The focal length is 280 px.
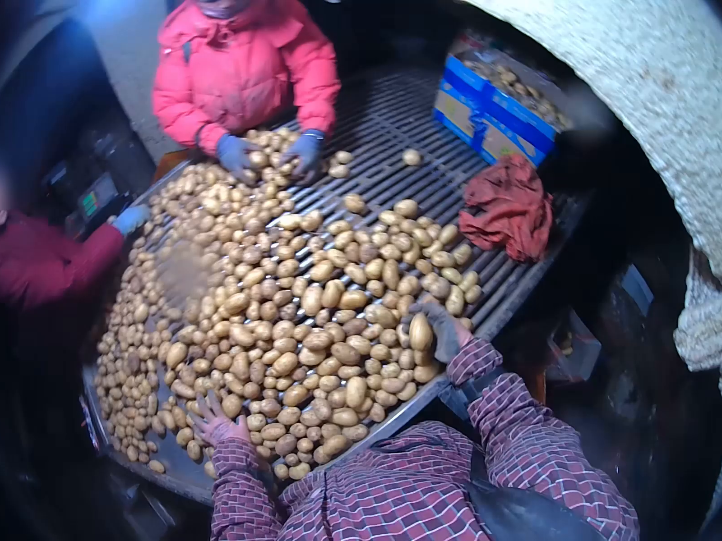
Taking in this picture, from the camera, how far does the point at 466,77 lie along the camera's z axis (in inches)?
24.81

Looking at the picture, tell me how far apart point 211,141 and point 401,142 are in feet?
1.95

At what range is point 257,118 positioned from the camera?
74.1 centimetres

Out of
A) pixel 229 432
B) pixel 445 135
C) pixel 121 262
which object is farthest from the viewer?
pixel 445 135

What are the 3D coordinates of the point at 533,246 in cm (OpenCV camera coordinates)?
(45.0, -6.2, 62.3)

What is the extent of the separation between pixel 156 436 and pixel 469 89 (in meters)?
1.33

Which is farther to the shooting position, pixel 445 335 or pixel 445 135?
pixel 445 135

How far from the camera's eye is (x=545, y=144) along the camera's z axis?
56.8cm

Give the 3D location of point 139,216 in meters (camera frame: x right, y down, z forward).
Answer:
(-0.671, -0.156, 0.628)

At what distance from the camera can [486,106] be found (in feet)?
2.13

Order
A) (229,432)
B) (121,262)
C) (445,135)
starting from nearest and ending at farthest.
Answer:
(229,432) → (121,262) → (445,135)

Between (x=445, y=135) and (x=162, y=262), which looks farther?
(x=445, y=135)

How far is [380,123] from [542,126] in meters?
0.55

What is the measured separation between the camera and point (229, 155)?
25.63 inches

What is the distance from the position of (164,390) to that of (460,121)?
1196mm

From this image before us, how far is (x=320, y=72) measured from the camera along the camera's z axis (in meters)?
0.62

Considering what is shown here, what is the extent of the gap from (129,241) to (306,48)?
2.510 ft

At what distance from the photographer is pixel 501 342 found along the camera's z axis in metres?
1.09

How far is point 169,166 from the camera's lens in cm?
109.8

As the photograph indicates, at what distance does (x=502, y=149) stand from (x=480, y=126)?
10.1cm

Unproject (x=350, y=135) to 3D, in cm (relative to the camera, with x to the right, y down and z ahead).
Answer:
(-3.8, -44.0, 83.2)

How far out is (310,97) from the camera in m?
0.64

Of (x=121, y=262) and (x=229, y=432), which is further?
(x=121, y=262)
